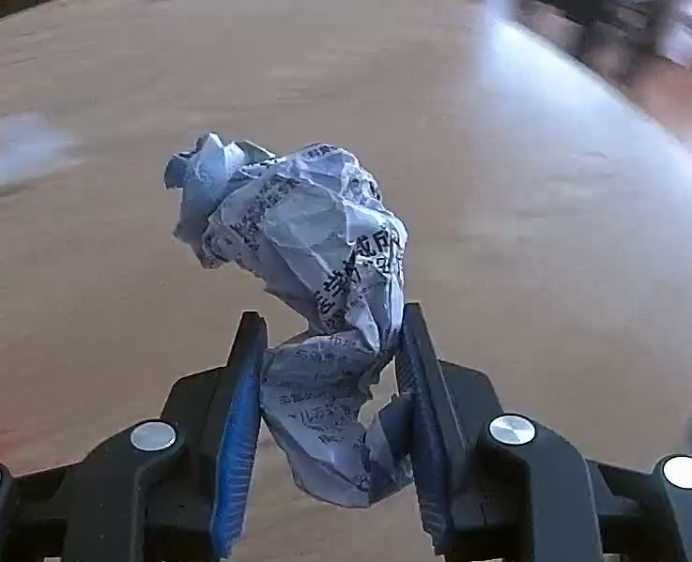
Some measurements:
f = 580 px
Range to the spot at pixel [36, 131]? No need to be exact. Answer: The scene depth at the spot at pixel [36, 131] is 309 millimeters.
Which lies at the greater depth: the spot at pixel [684, 144] or the spot at pixel [559, 189]? Answer: Checking the spot at pixel [684, 144] against the spot at pixel [559, 189], the farther from the camera turns out to be the spot at pixel [684, 144].
Locate a wooden table with one point. Answer: [98, 157]
